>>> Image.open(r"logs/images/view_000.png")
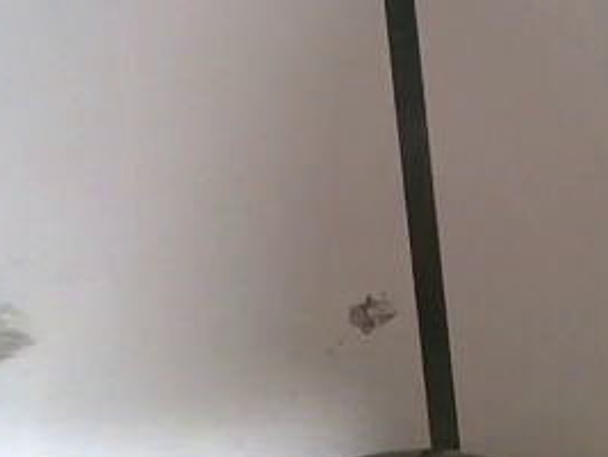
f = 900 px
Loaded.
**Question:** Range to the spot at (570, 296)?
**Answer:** roughly 11.3 centimeters

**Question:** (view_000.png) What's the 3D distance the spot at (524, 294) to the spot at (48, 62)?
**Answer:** roughly 7.1 centimeters

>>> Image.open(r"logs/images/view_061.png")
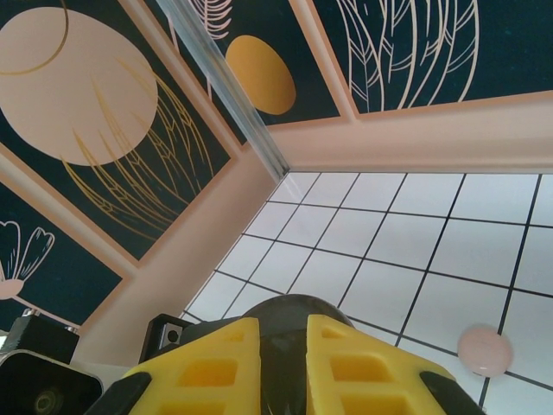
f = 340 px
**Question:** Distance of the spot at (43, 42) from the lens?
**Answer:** roughly 53.4 centimeters

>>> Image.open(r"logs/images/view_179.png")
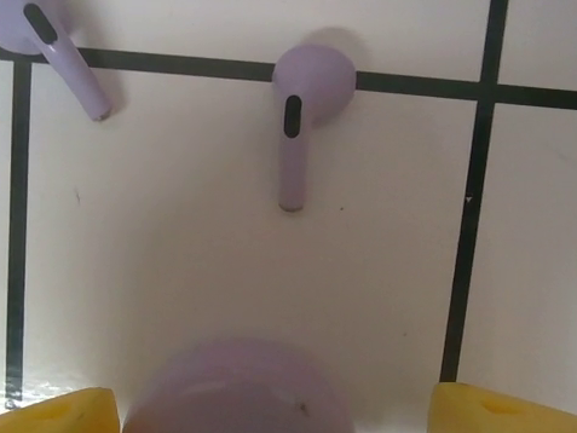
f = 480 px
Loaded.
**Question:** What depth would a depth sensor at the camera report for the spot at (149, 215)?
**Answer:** roughly 10.4 centimeters

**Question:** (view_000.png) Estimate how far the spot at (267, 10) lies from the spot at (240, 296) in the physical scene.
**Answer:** roughly 3.9 centimeters

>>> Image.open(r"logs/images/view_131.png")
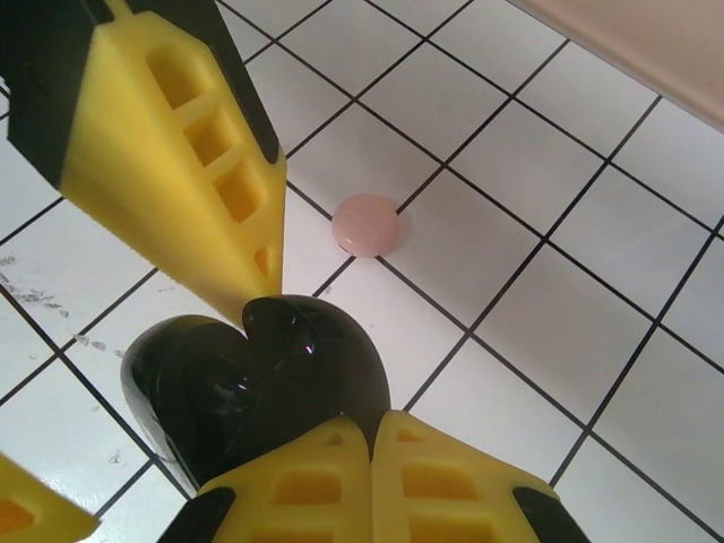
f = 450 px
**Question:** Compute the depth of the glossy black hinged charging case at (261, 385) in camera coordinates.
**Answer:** roughly 8.3 centimeters

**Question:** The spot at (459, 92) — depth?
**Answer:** roughly 39.7 centimeters

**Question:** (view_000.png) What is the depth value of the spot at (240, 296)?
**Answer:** roughly 12.5 centimeters

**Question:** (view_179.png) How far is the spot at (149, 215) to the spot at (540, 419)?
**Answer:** roughly 8.2 centimeters

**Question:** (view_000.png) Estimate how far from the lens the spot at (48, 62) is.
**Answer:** roughly 12.7 centimeters

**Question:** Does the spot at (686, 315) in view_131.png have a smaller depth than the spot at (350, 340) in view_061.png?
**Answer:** no

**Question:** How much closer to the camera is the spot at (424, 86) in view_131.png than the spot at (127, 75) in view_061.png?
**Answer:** 22.7 centimeters

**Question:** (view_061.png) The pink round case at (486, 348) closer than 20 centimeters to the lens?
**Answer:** no

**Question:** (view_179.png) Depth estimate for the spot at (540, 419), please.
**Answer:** roughly 7.5 centimeters

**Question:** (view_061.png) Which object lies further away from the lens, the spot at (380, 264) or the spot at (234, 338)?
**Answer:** the spot at (380, 264)

